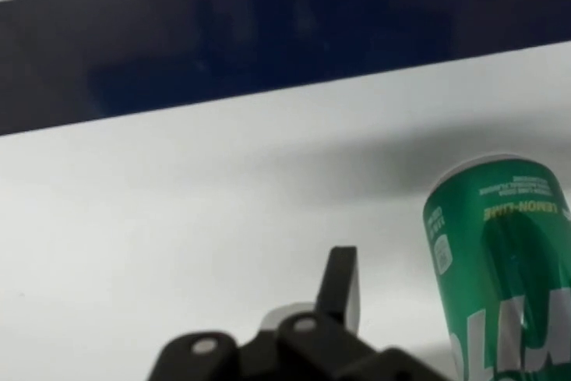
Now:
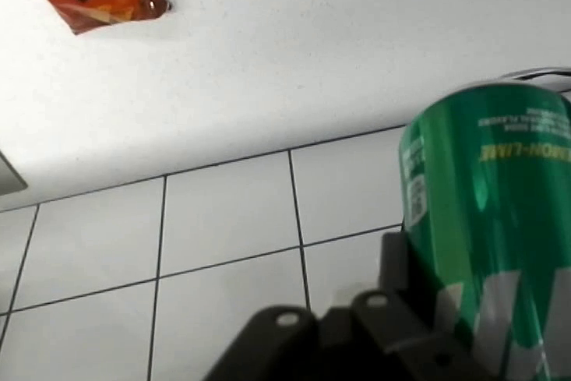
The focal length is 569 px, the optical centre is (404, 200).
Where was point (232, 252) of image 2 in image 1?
hidden
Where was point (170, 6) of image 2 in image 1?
out of view
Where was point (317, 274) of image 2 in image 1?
hidden
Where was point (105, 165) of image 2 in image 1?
out of view
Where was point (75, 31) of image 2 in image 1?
out of view
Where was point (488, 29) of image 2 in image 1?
out of view
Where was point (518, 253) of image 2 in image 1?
moved
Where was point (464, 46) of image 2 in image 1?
out of view
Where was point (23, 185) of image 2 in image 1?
out of view
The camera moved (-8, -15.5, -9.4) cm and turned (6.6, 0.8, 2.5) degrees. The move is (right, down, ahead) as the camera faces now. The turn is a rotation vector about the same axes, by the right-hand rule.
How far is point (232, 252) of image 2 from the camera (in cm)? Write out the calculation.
In image 1: hidden, so can't triangulate
Depth by eye ≈ 81.5 cm
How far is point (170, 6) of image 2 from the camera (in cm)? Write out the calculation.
In image 1: out of view, so can't triangulate
Depth by eye ≈ 72.0 cm
